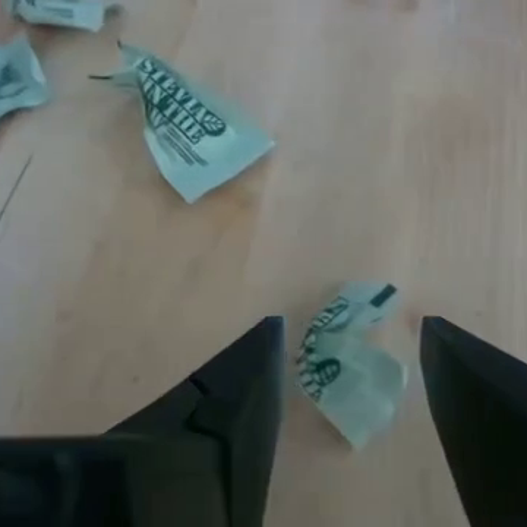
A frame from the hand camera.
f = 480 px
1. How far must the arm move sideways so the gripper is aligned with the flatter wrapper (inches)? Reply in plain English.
Best guess: 2.0 inches to the left.
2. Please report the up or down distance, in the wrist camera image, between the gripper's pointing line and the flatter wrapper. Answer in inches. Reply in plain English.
Go 1.6 inches up.
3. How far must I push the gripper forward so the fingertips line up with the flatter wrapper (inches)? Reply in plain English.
2.5 inches more.
